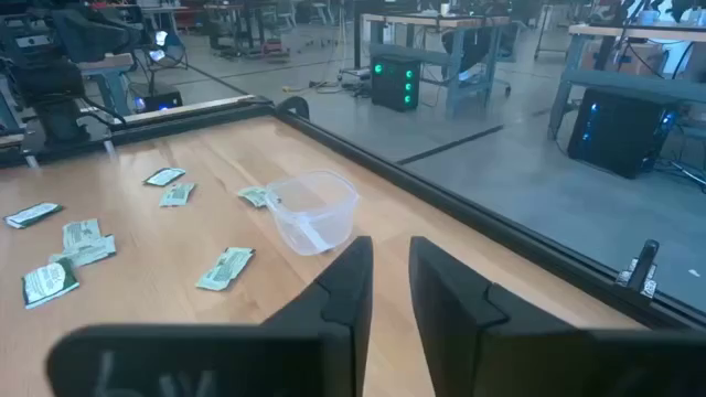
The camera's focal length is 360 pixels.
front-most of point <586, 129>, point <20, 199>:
point <20, 199>
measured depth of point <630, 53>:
2.4 metres
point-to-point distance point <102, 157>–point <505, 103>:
3.7 metres
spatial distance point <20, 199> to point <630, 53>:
3.1 metres
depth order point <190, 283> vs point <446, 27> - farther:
point <446, 27>
